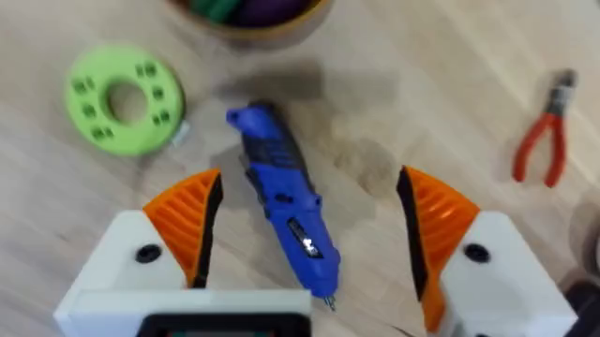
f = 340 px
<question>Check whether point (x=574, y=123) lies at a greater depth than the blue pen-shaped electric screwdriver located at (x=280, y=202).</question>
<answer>yes</answer>
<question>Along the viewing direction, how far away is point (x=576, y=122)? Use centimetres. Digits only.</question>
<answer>39.9</answer>
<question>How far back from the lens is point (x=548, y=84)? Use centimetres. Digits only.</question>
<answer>38.2</answer>
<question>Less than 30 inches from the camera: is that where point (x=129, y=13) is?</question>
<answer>yes</answer>
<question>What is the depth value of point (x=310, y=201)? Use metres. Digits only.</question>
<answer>0.319</answer>
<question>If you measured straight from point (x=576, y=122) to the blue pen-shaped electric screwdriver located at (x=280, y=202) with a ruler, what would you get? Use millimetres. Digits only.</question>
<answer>359</answer>
